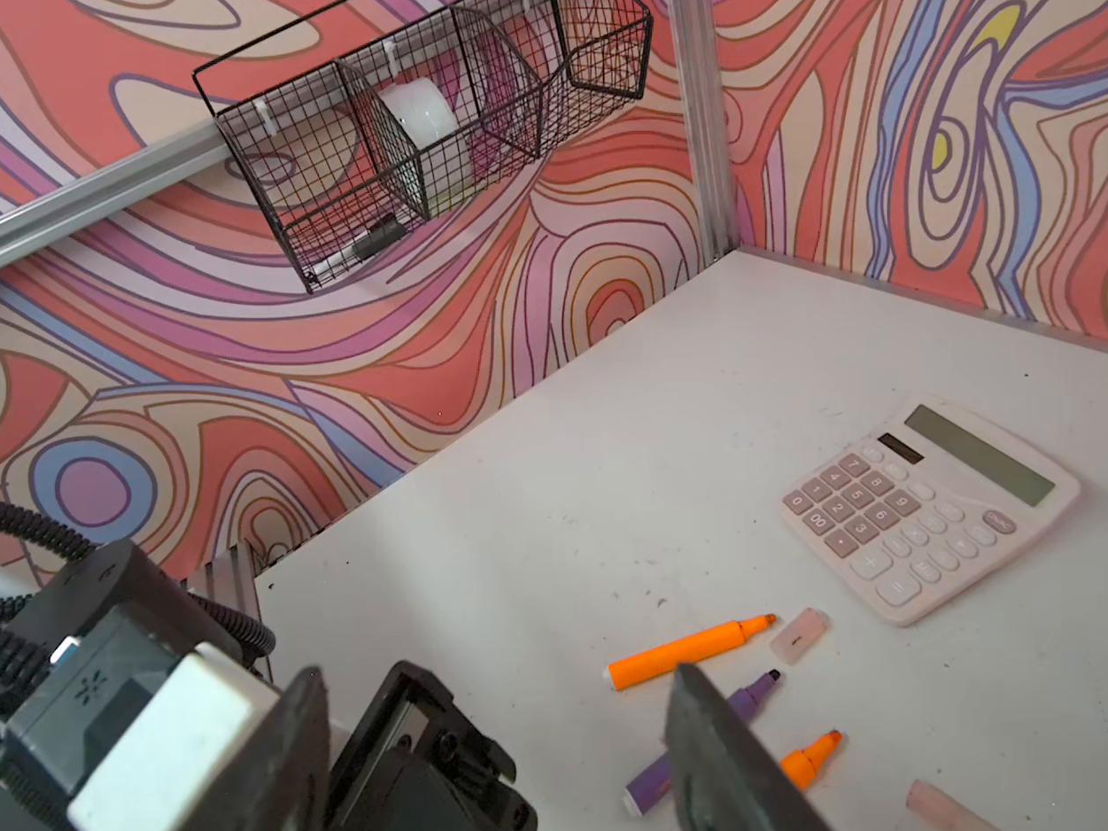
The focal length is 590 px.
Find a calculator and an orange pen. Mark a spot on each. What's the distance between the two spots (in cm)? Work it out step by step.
Calculator: at (939, 495), depth: about 41.4 cm
Orange pen: at (720, 639), depth: about 40.2 cm
Difference across the image: about 18.1 cm
Depth difference = 41.4 - 40.2 = 1.2 cm
Straight-line distance = sqrt(difference across the image^2 + depth difference^2) = sqrt(18.1^2 + 1.2^2) = 18.1 cm
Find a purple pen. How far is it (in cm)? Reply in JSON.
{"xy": [649, 787], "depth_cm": 35.0}
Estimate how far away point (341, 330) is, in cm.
66.0
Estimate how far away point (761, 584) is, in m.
0.43
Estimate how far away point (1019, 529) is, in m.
0.38
